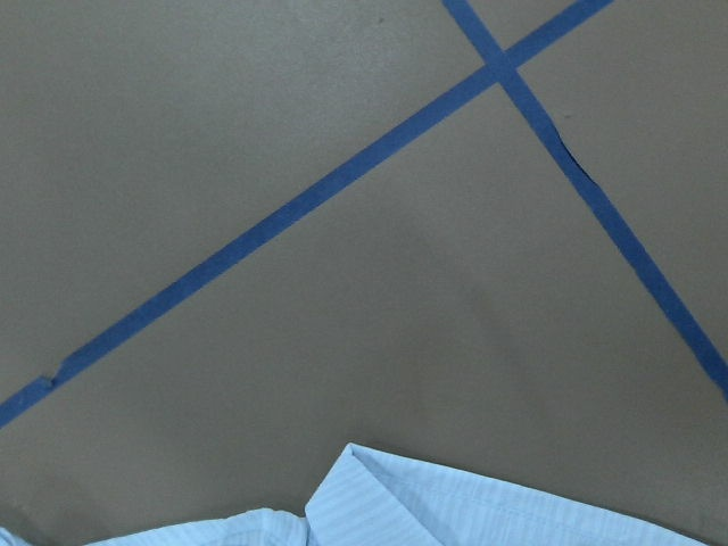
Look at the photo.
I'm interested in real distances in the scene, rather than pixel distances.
Measured point to point, the spot at pixel (152, 40) and the spot at pixel (19, 527) are 24.6 cm apart.
distance from the spot at pixel (633, 29) to the spot at pixel (183, 18) is roughly 21.7 cm
The camera sees the spot at pixel (19, 527) at a depth of 25.3 cm.
distance from the spot at pixel (403, 99) to the spot at pixel (67, 446) is roughly 23.3 cm
Along the camera's viewing axis, the spot at pixel (67, 446) is 25.4 cm out.
